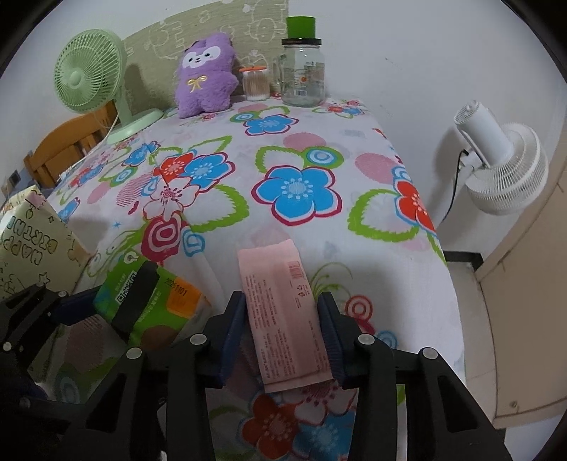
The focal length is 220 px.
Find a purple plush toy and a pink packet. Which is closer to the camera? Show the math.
Purple plush toy: at (207, 82), depth: about 32.9 cm
Pink packet: at (280, 301), depth: about 11.9 cm
Compare the depths: 11.9 < 32.9
Closer to the camera: pink packet
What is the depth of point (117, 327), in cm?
9.4
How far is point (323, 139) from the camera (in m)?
0.257
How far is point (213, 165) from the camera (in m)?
0.229
